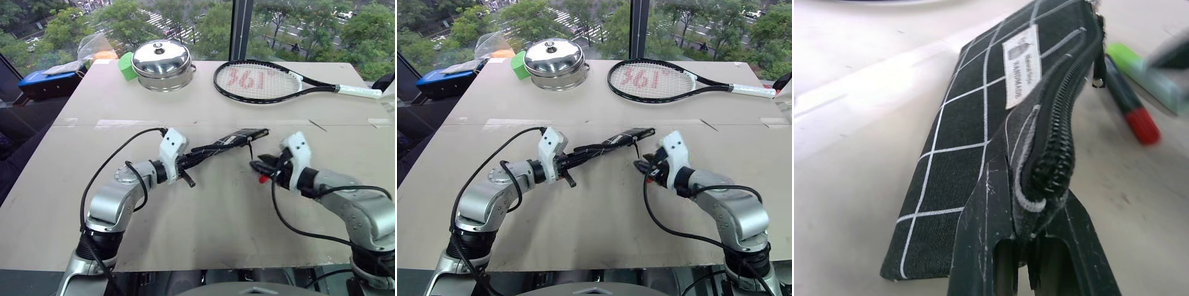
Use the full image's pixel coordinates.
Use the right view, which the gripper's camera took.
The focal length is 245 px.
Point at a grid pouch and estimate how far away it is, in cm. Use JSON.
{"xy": [980, 136], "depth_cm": 13.1}
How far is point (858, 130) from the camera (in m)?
0.168
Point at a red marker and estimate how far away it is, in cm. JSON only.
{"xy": [1127, 105], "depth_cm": 21.0}
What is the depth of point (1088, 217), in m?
0.064
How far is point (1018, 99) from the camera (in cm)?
12.5
